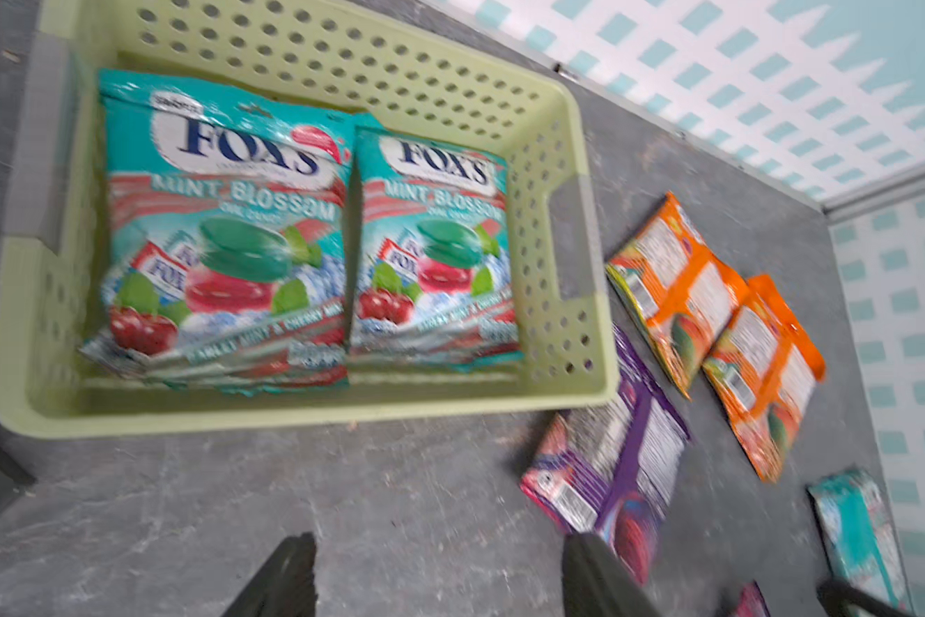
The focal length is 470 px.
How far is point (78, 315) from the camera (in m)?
0.211
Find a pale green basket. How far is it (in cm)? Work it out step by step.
Pixel: (149, 4)
Edges: (11, 177), (584, 150)
Size in the image = sqrt((584 - 11)^2 + (177 - 150)^2) = 574 px
Physical size ≈ 30.6 cm
Depth = focal length * physical size / size in the image = 470 * 30.6 / 574 = 25.1 cm
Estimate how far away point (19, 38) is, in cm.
25.3
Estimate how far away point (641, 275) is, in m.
0.427
